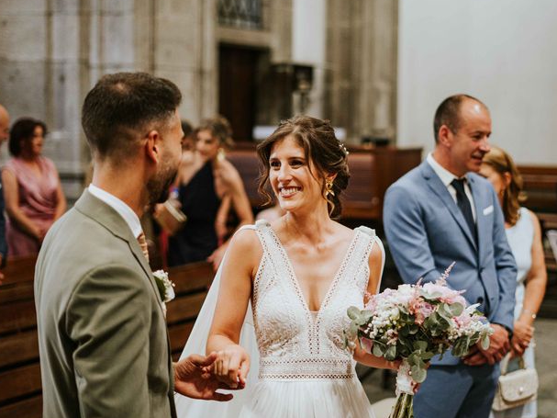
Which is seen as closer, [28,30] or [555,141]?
[28,30]

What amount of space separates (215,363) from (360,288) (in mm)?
682

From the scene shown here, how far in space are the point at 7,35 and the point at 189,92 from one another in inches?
81.4

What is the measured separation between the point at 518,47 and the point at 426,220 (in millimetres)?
9068

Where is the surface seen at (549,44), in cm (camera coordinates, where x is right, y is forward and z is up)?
(378, 1146, 230)

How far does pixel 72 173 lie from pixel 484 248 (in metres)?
6.35

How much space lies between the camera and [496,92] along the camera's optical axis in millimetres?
11791

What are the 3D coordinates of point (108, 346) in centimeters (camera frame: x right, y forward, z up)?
(-33, 161, -27)

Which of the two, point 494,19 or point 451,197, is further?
point 494,19

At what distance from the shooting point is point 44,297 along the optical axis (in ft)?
5.68

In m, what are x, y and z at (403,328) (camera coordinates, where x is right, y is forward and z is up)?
(0.37, 2.46, -0.36)

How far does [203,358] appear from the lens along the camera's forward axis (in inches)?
88.7

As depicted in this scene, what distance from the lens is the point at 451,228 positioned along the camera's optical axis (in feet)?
11.0

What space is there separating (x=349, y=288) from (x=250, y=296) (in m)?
0.33

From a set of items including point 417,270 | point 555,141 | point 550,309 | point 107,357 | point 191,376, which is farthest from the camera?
point 555,141

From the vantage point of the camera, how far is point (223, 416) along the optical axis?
2827 millimetres

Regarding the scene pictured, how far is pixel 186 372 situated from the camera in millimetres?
2287

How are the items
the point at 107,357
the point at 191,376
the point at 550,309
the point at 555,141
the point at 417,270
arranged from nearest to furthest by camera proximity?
1. the point at 107,357
2. the point at 191,376
3. the point at 417,270
4. the point at 550,309
5. the point at 555,141

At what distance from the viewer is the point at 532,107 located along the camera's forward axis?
458 inches

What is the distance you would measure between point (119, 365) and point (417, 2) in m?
11.2

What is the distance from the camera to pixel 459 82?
1204 centimetres

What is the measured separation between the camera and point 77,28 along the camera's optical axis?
9.06 m

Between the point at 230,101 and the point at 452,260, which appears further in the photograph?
the point at 230,101
